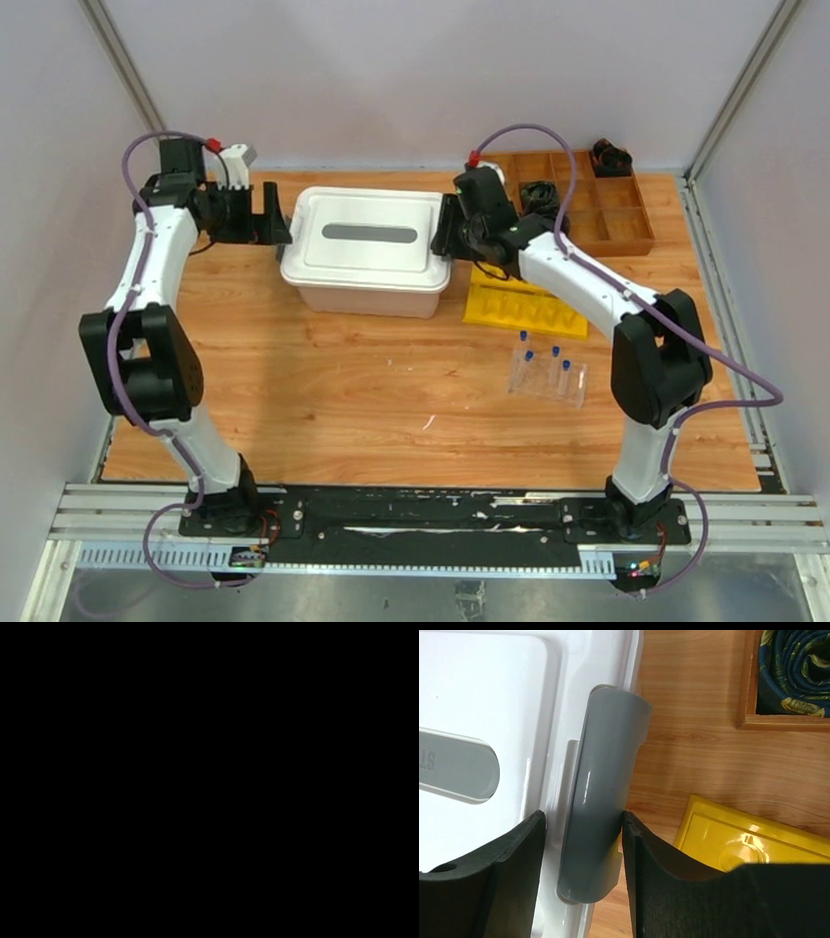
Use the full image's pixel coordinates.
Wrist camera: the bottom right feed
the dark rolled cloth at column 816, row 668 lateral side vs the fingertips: right
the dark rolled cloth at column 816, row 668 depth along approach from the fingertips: 4 inches
